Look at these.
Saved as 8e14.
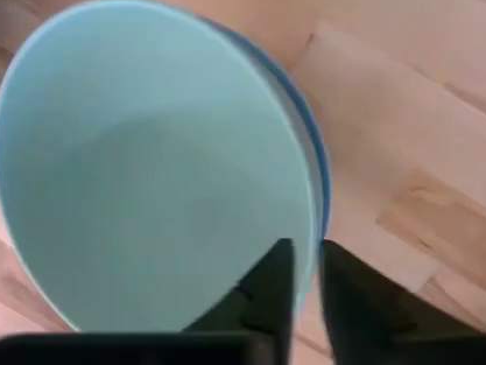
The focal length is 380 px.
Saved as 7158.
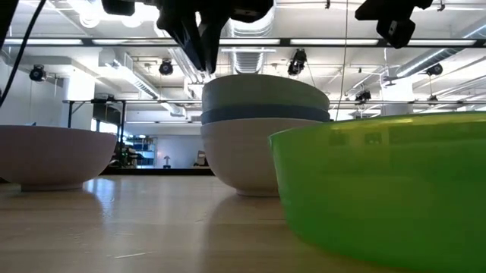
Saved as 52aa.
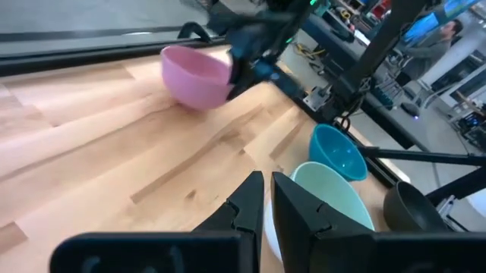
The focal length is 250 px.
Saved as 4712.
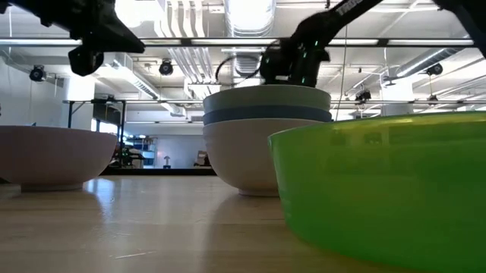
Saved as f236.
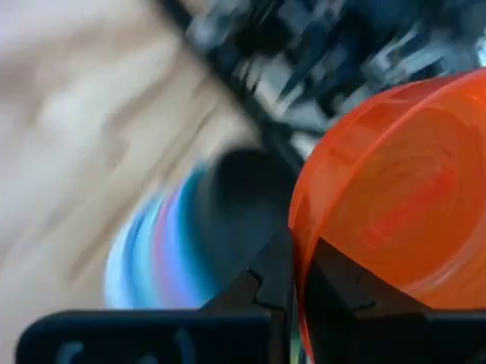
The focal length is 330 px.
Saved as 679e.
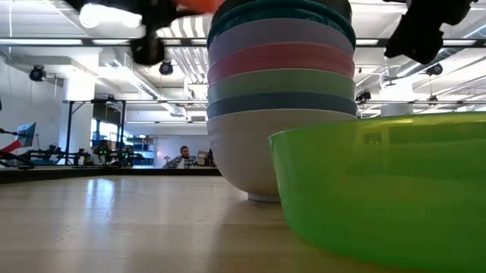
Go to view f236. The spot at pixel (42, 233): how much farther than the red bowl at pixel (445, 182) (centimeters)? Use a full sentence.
The depth gap between the red bowl at pixel (445, 182) and the farther spot at pixel (42, 233) is 15.1 centimetres.
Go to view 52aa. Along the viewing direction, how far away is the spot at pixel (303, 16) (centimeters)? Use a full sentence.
In camera coordinates, the spot at pixel (303, 16) has a depth of 34.9 centimetres.
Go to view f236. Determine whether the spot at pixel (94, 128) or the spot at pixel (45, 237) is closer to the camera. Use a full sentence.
Comparing the spot at pixel (94, 128) with the spot at pixel (45, 237), the nearer to the camera is the spot at pixel (45, 237).
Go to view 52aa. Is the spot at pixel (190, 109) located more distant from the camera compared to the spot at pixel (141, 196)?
Yes
